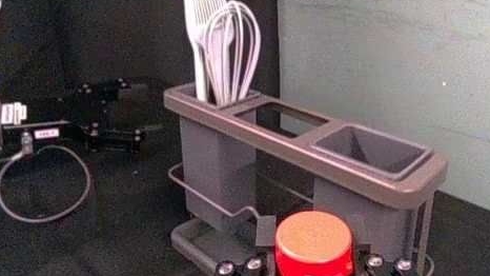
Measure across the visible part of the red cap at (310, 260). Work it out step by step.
True span: about 2.5 cm
Endpoints: (274, 260), (353, 260)
Span in pixels = 353 - 274 = 79 px
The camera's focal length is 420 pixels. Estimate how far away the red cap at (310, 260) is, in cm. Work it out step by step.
Depth = focal length * true span / span in pixels = 420 * 2.5 / 79 = 13.3 cm
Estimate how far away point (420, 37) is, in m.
0.784
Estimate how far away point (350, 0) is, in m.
0.870
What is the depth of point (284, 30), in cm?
101.6
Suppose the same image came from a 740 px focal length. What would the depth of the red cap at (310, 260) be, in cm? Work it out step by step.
Depth = focal length * true span / span in pixels = 740 * 2.5 / 79 = 23.4 cm
